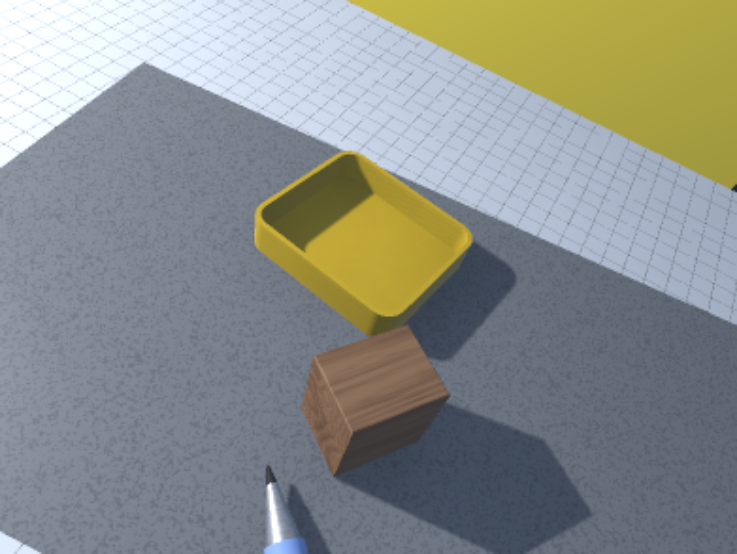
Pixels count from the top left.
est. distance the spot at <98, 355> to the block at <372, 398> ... 6.0in
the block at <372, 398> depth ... 9.9in
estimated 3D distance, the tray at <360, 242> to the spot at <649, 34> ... 16.2in
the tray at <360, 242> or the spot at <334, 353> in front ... the spot at <334, 353>
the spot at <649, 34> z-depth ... 23.1in
